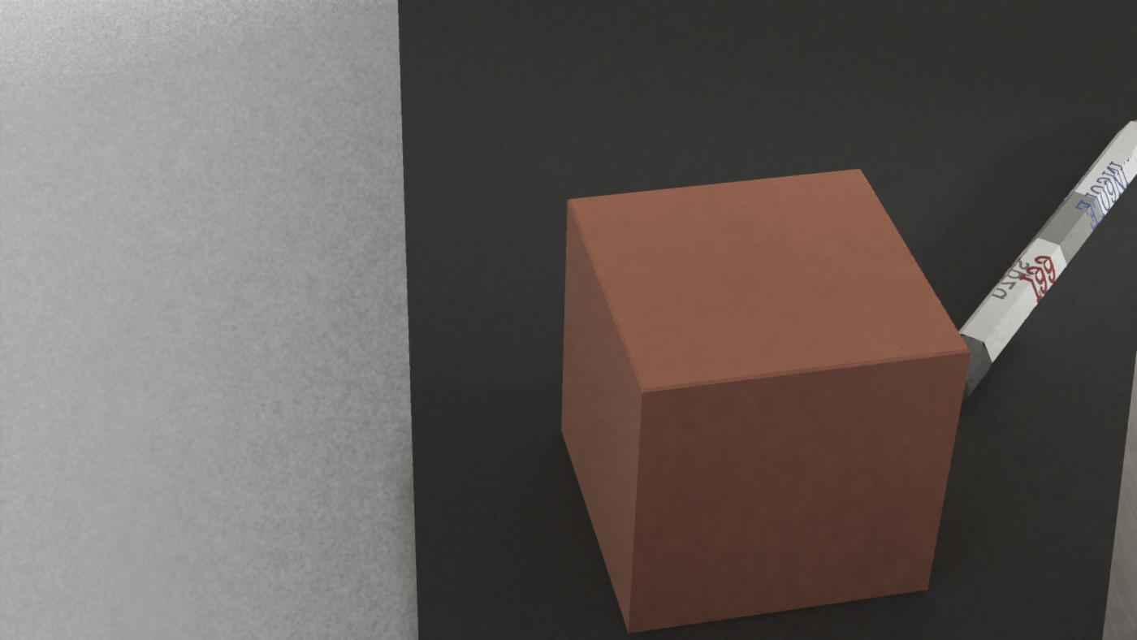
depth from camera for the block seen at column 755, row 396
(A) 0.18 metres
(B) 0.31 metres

B

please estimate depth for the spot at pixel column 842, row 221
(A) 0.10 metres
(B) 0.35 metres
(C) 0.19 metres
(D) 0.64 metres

B

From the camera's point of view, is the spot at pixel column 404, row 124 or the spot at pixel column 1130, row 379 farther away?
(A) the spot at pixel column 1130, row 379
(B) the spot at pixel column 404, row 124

B

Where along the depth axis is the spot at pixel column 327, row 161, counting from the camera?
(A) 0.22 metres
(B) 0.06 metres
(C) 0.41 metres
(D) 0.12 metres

A

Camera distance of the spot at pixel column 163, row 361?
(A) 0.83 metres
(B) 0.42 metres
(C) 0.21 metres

C

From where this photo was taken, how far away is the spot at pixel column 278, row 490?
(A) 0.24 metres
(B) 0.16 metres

A

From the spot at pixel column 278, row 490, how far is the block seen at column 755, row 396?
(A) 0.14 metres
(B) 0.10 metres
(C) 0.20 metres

B

